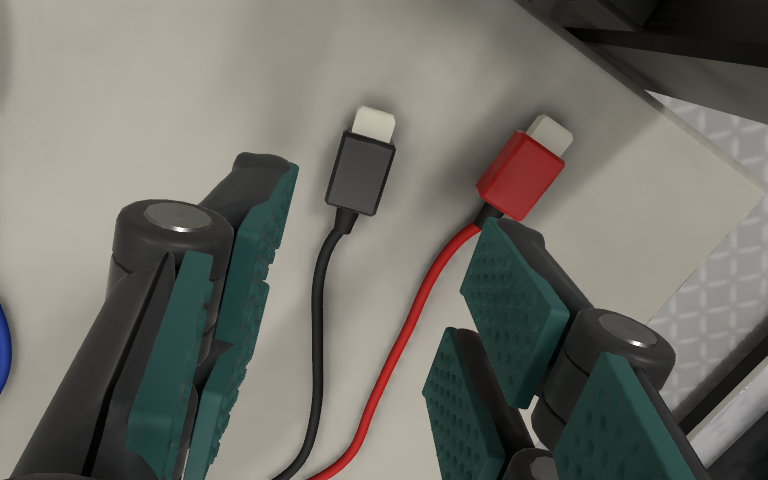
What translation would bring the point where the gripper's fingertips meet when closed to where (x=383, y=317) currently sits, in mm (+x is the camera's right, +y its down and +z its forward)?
(4, 11, 89)

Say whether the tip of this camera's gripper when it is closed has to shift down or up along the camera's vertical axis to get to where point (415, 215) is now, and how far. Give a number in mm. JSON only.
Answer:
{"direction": "up", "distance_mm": 26}

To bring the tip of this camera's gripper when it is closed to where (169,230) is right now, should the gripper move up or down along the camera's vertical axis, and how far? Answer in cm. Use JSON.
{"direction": "up", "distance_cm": 1.9}

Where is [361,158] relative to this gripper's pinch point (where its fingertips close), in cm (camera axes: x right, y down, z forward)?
(-0.3, -4.2, 5.5)

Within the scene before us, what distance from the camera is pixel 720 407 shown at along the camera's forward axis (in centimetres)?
116.5

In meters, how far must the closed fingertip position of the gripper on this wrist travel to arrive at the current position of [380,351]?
0.097

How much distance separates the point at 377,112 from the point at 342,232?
0.040m

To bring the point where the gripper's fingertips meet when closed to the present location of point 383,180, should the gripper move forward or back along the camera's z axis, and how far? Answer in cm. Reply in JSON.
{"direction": "forward", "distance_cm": 5.8}

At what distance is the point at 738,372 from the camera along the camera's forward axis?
1173 millimetres

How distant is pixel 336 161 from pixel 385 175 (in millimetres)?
16

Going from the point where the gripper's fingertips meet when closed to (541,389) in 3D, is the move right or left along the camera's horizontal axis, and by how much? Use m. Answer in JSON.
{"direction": "right", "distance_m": 0.032}

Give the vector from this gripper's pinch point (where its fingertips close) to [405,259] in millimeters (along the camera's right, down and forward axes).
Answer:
(11, -11, 81)

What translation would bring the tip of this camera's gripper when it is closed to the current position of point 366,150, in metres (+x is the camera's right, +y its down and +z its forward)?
(-0.001, -0.045, 0.055)

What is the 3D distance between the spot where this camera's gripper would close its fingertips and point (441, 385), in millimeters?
28

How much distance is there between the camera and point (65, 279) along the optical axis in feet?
0.682

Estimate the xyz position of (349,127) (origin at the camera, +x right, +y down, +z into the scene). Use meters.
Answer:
(-0.011, -0.036, 0.189)

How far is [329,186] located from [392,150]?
0.023m

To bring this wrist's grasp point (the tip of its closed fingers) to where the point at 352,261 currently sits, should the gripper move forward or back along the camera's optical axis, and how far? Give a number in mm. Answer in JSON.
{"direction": "forward", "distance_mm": 81}

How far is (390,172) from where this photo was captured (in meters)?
0.198

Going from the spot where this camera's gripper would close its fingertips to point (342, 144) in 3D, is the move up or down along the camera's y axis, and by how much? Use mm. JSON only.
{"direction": "up", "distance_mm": 47}
